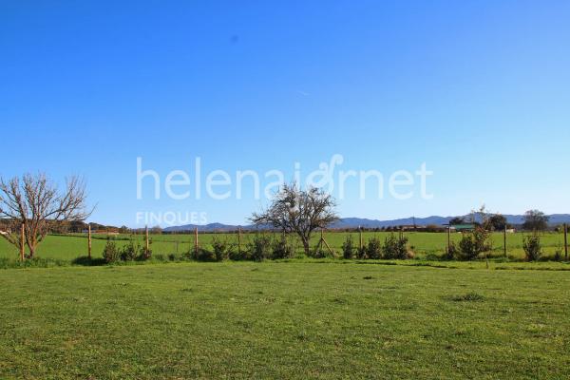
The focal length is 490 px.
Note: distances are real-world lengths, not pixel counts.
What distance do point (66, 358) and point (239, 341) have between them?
216 cm

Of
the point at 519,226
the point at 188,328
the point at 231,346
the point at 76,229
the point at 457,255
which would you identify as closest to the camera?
the point at 231,346

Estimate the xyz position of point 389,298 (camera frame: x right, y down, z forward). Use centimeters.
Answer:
(224, 233, 1055)

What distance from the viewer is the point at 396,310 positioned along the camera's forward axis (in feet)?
29.8

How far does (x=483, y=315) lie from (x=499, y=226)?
31.9 meters

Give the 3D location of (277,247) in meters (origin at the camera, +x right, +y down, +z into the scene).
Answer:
(-0.44, 3.57, 30.62)

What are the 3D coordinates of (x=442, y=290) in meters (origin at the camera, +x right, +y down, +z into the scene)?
(3.89, 2.48, 12.23)

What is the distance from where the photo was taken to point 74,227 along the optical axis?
3894 cm

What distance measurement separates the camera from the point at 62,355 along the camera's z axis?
608 centimetres

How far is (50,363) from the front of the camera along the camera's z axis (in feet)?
18.9

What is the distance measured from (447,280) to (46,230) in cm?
2466

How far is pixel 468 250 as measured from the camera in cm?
2780

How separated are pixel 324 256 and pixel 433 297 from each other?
20506 millimetres

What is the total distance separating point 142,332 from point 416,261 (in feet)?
69.2

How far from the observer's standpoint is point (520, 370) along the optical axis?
5.21 metres

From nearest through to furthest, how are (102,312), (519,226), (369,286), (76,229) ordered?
(102,312) → (369,286) → (76,229) → (519,226)

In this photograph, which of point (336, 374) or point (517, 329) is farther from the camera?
point (517, 329)

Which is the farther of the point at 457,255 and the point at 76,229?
the point at 76,229

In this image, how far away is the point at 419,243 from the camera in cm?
4897

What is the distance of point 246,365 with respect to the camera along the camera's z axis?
5.57 meters

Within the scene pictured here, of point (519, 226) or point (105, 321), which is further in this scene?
point (519, 226)

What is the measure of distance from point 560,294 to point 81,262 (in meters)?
22.4

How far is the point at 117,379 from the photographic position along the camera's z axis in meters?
5.14
